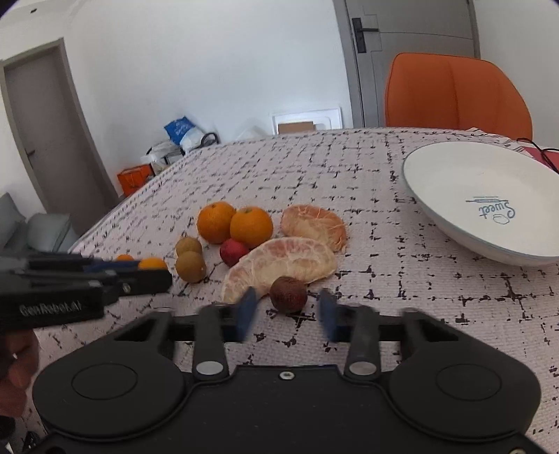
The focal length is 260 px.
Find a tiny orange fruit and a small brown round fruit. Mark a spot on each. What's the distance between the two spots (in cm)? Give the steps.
Tiny orange fruit: pixel (251, 222), depth ≈ 21.9 cm
Small brown round fruit: pixel (191, 265), depth ≈ 20.1 cm
Difference across the image ≈ 5.9 cm
Depth difference = 21.9 - 20.1 = 1.8 cm
Distance = √(difference across the image² + depth difference²) = √(5.9² + 1.8²) = 6.2 cm
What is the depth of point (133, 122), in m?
1.954
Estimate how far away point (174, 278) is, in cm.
22.1
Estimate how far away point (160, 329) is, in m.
0.073
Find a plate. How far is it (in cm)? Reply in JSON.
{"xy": [492, 197], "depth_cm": 21.2}
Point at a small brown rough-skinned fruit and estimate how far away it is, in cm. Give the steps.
Position in the image: (288, 292)
Edges: (270, 289), (306, 301)
Span in the image = √((306 - 270)² + (301 - 289)²) = 38 px
Actual span ≈ 2.5 cm
Depth = focal length × actual span / span in the image = 260 × 2.5 / 38 = 17.1 cm
